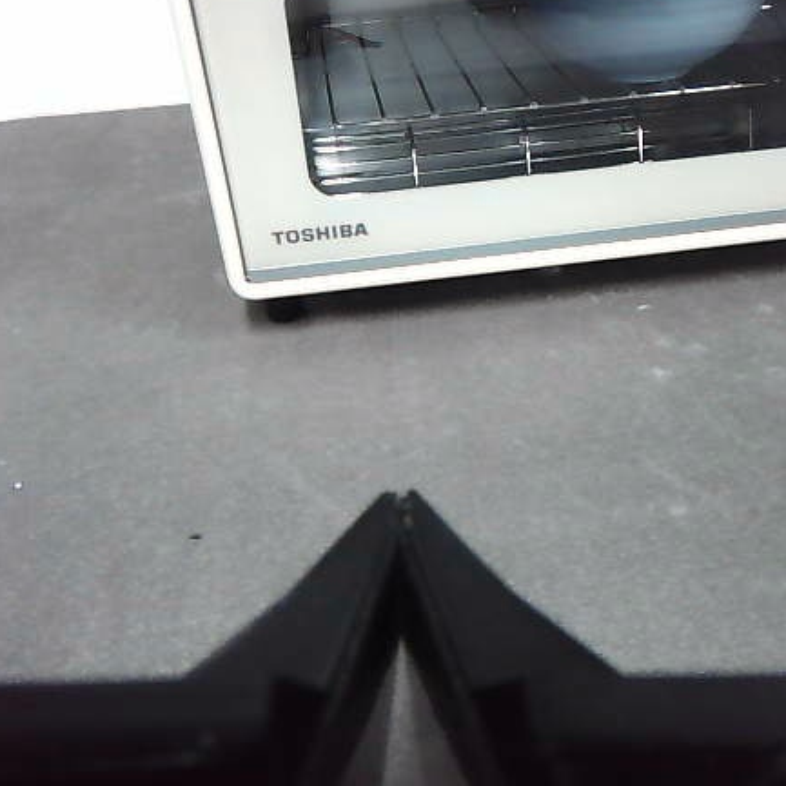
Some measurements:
Q: Please state the horizontal and vertical adjustment that aligns the gripper's axis with the blue bowl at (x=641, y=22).
A: 3.7 in right and 3.1 in up
Q: How far forward, along the gripper's axis, is the blue bowl from the tips of the jaws?
A: 9.5 in
